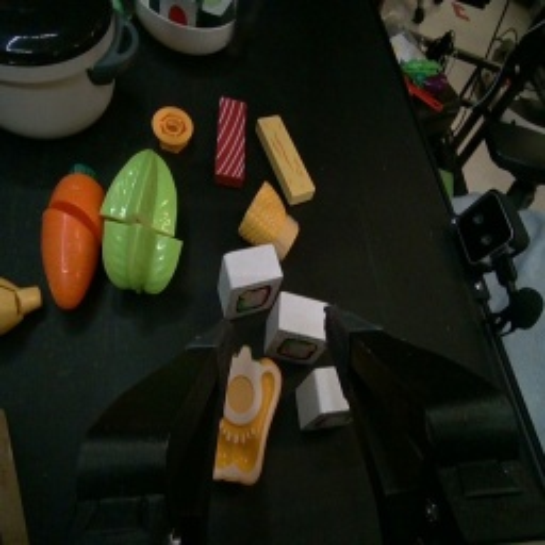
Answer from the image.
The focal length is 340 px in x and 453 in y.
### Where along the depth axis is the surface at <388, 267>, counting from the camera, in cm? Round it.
~32 centimetres

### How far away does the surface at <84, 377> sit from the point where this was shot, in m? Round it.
~0.22 metres

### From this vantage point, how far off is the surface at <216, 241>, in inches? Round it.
~11 inches

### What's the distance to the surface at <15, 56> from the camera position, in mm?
~211 millimetres

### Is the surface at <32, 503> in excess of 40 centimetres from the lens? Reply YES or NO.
NO

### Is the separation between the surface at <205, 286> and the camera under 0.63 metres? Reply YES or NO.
YES

